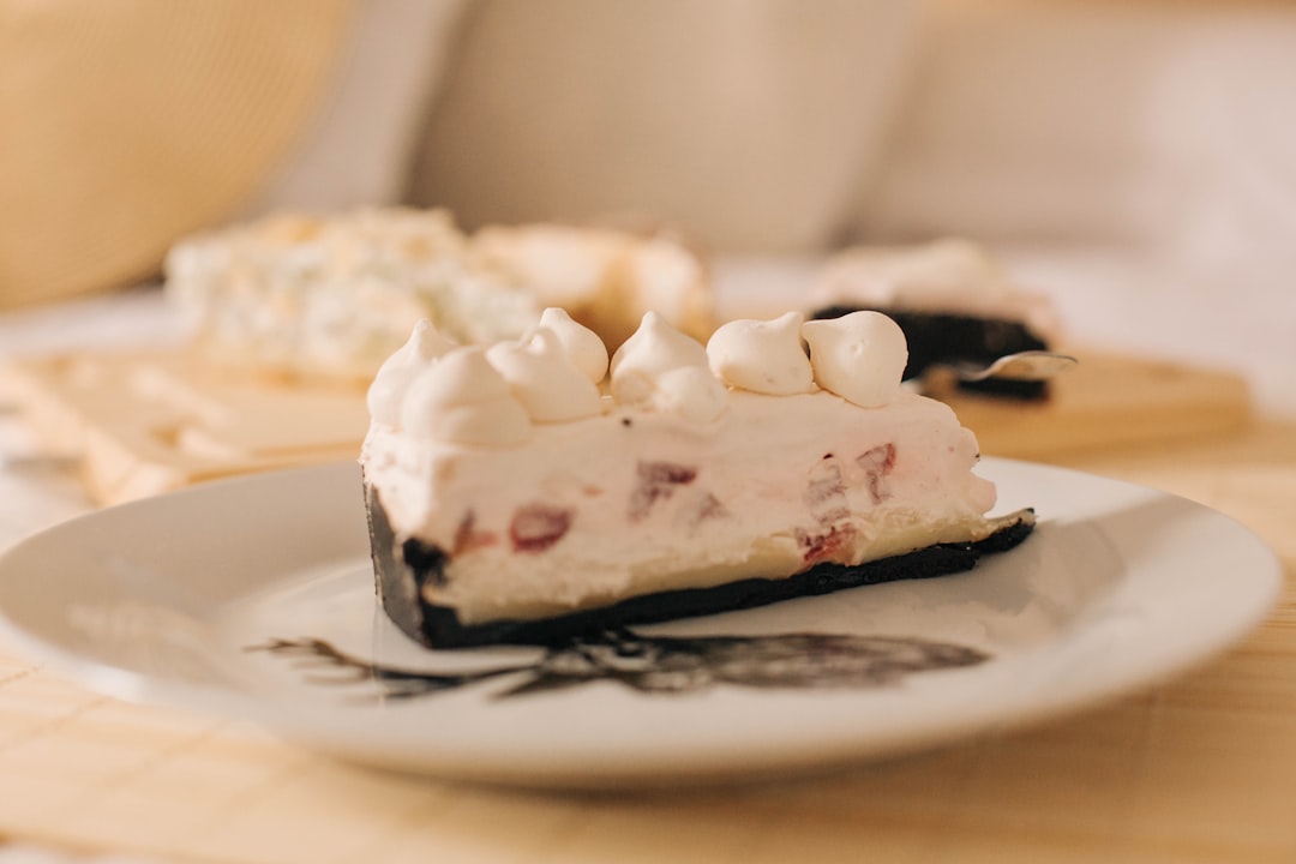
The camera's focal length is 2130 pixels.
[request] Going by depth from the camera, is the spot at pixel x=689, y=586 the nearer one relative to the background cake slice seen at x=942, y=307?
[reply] Yes.
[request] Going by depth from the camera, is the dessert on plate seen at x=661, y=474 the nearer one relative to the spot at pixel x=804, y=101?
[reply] Yes.
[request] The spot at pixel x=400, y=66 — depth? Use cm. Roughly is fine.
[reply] 73 centimetres.
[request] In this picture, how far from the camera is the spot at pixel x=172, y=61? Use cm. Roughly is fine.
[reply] 72 centimetres.
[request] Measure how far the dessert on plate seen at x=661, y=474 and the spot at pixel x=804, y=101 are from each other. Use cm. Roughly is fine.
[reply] 47 centimetres.
